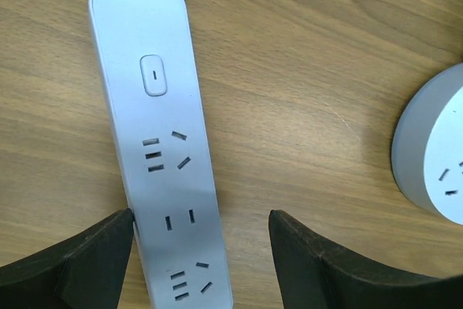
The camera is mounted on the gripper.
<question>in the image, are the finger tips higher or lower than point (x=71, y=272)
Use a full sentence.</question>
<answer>In the image, the finger tips appear higher than point (x=71, y=272).</answer>
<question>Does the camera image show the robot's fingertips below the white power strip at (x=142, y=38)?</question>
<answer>Yes.</answer>
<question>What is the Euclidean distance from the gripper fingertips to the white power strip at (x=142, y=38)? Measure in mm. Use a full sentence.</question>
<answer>The white power strip at (x=142, y=38) is located 85 mm from the end effector's fingertips.</answer>
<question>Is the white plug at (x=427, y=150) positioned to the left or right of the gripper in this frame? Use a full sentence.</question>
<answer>Aligning the TCP with the white plug at (x=427, y=150) requires a shift to the right.</answer>
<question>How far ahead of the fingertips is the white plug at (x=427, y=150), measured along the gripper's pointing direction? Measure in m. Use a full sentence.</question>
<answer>The forward offset of the white plug at (x=427, y=150) from the gripper's fingertips along the tool axis is 0.041 m.</answer>
